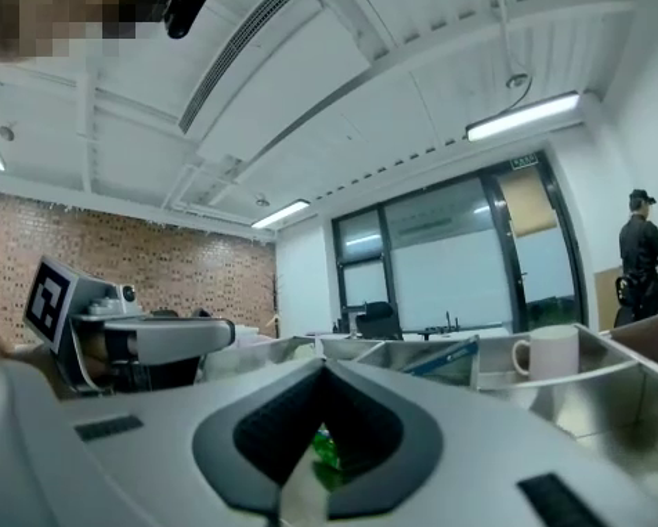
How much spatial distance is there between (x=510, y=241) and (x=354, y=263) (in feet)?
7.538

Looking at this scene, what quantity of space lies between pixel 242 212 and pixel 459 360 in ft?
12.312

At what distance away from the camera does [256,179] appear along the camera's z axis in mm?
2641

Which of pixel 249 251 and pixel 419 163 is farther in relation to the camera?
pixel 249 251

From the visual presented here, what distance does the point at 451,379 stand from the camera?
340 mm

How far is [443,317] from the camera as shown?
2646mm

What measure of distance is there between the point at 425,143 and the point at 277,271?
11.442 ft

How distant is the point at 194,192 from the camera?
8.526 feet

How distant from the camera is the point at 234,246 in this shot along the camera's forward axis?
12.432ft

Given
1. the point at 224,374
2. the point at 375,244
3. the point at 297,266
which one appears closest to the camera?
the point at 224,374

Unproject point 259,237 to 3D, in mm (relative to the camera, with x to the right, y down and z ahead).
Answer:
(-1400, -520, 4050)

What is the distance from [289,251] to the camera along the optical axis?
4.116 m

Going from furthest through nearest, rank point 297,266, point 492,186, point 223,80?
point 297,266, point 492,186, point 223,80

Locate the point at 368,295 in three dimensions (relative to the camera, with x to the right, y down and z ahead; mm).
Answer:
(633, 515, 3338)

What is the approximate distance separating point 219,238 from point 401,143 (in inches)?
132.88

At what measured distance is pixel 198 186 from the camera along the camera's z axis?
2.472 m

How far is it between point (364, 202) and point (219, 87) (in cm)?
257.6

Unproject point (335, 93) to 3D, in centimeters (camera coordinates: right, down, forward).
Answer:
(5.9, -139.6, 142.3)

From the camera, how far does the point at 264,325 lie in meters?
4.029

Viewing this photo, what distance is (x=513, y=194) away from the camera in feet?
6.775

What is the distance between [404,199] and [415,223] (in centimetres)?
41.8

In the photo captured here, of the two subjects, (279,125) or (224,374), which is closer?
(224,374)

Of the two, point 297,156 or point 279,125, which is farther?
point 297,156
